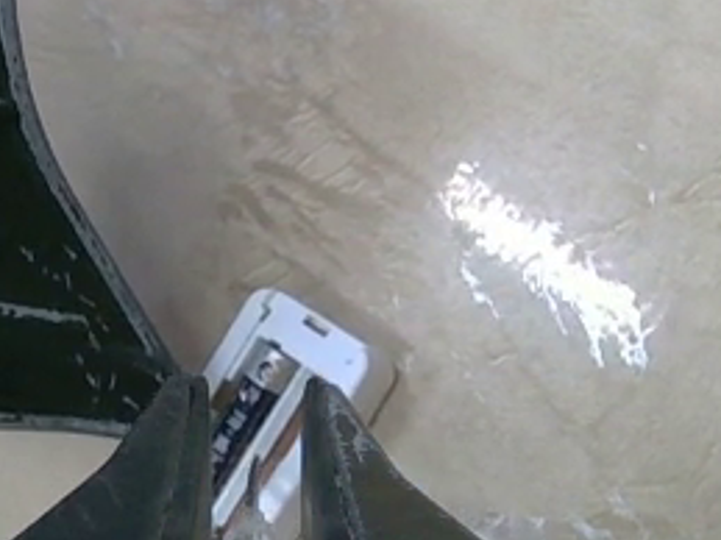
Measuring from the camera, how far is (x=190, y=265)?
0.29 m

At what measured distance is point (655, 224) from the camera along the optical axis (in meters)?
0.25

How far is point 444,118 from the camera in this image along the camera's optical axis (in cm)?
27.2

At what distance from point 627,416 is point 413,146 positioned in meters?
0.08

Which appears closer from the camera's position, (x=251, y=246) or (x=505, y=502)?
(x=505, y=502)

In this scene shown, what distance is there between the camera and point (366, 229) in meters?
0.27

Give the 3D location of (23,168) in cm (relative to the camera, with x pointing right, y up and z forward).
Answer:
(-6.3, 1.9, 20.2)

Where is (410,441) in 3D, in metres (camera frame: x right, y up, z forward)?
(0.011, -0.039, 0.255)

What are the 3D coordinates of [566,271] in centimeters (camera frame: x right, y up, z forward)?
(4.6, 0.0, 25.2)

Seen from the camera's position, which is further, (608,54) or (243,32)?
(243,32)

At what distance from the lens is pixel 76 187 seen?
0.31m

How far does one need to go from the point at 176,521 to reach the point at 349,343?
0.505 ft

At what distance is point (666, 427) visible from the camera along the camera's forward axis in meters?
0.24

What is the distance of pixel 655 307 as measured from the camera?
24.3 cm

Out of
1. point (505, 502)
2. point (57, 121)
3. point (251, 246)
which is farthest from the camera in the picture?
point (57, 121)

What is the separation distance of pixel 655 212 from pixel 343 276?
74mm

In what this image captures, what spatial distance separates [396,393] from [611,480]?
0.05 m

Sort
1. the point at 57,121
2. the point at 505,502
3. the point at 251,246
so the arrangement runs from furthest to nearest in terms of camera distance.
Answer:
the point at 57,121, the point at 251,246, the point at 505,502

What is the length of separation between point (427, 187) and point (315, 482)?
16.9 centimetres

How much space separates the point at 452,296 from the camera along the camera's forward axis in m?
0.26

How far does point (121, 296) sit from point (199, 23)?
11.4cm

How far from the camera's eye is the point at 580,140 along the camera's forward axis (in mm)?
259

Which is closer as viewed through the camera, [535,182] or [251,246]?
[535,182]
